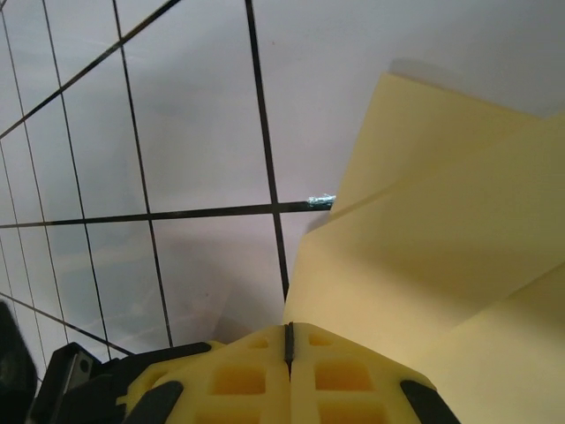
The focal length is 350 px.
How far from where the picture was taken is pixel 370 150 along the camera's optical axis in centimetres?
11.1

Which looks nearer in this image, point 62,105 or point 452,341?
point 452,341

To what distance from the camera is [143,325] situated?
9.17 inches

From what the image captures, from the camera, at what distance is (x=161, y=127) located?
0.183m

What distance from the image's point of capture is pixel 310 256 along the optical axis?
0.133 m

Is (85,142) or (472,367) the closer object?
(472,367)

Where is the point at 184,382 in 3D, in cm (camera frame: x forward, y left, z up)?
(6.3, 1.8, -3.0)

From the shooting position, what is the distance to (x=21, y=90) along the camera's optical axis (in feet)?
1.042

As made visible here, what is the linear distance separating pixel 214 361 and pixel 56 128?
0.933 feet

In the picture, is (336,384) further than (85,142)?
No

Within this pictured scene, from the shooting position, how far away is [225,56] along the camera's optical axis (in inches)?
5.72

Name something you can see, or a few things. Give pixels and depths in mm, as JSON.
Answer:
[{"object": "paper", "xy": [424, 265], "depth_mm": 106}]

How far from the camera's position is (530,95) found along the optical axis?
0.273ft

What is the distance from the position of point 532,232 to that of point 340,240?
0.185 feet

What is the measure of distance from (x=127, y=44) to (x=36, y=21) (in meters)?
0.142

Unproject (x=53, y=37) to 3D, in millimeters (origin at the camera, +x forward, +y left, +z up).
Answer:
(254, 168, 131)

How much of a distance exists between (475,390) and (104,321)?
0.873ft

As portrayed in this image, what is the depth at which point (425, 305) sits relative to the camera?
0.108 metres
